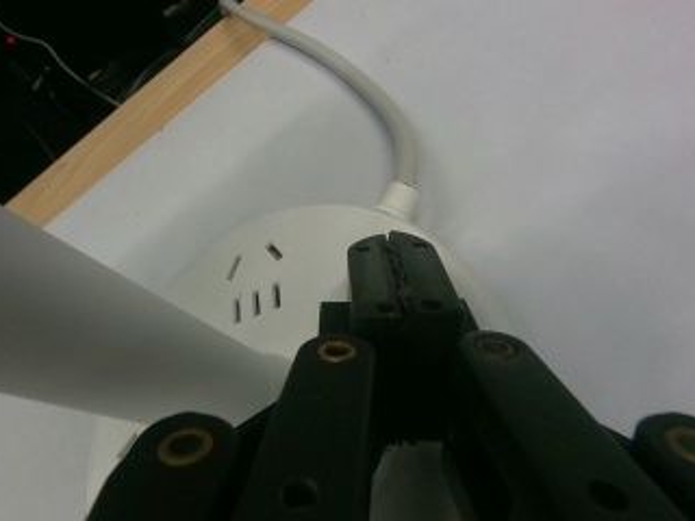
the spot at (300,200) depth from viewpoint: 178 mm.
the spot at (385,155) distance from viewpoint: 170 mm.
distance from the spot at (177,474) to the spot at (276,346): 66 mm.
